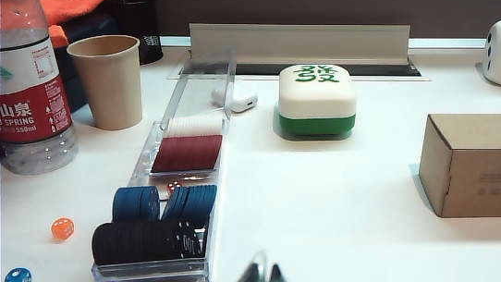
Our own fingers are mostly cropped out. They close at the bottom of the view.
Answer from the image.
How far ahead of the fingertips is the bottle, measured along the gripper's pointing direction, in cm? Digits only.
26.5
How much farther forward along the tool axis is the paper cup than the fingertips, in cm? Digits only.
34.5
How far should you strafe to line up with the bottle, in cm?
left: 24.0
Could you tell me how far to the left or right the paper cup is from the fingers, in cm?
left: 20.1
